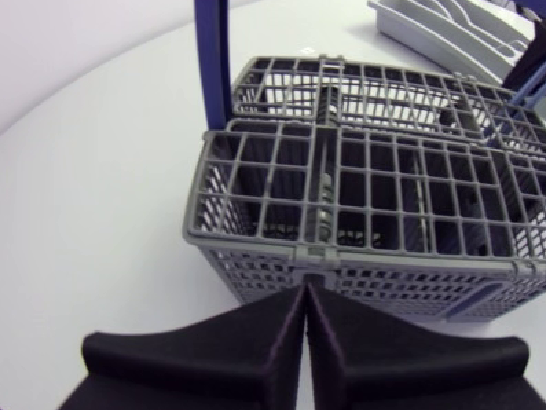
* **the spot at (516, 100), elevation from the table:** 0.12 m
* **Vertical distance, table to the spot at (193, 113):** 0.00 m
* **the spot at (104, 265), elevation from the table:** 0.00 m
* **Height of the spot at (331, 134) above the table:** 0.12 m
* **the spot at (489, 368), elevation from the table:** 0.19 m
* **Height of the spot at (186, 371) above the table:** 0.19 m
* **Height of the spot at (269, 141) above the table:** 0.11 m
